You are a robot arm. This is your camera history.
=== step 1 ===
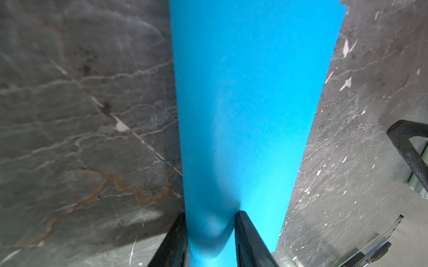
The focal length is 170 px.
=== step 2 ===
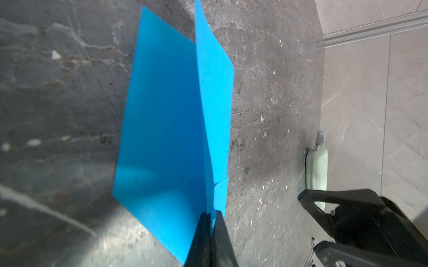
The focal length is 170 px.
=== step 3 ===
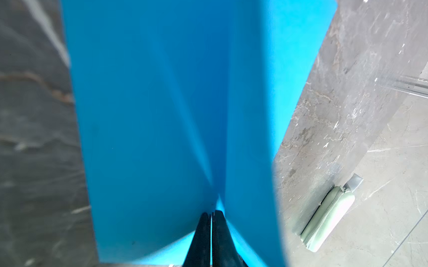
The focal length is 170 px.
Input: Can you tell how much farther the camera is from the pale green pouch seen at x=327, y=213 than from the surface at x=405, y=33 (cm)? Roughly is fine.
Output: Approximately 22cm.
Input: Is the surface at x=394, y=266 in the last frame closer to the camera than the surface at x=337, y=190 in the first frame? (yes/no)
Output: No.
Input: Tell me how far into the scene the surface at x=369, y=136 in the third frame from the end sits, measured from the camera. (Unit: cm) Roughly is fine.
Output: Approximately 17cm.
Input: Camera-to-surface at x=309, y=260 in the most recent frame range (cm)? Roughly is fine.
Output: Approximately 61cm.
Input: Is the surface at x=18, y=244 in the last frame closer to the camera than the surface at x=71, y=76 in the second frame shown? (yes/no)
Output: Yes.
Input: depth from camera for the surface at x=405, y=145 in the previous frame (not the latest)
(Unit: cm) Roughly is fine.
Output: Approximately 54cm.
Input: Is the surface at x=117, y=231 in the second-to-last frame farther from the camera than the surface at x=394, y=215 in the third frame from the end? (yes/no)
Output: No.
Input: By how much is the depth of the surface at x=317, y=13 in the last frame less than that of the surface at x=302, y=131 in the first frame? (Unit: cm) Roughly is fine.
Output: 3cm.
